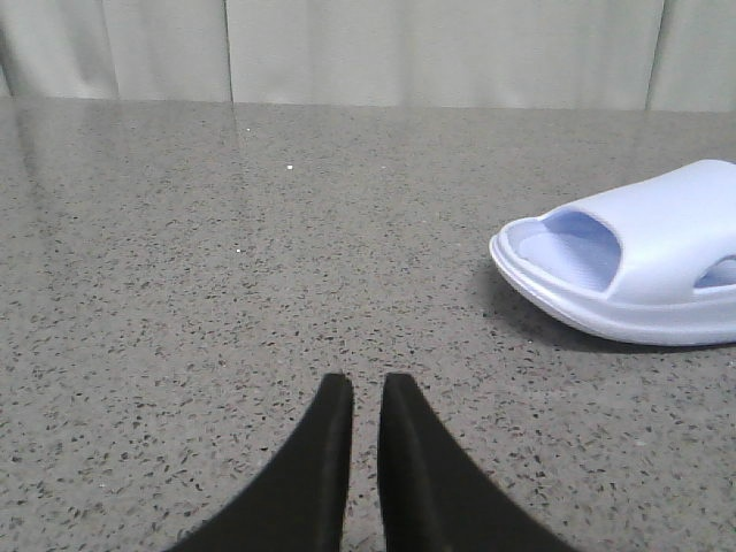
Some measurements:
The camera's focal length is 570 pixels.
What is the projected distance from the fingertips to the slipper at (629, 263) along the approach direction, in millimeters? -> 119 mm
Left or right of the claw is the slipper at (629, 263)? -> Right
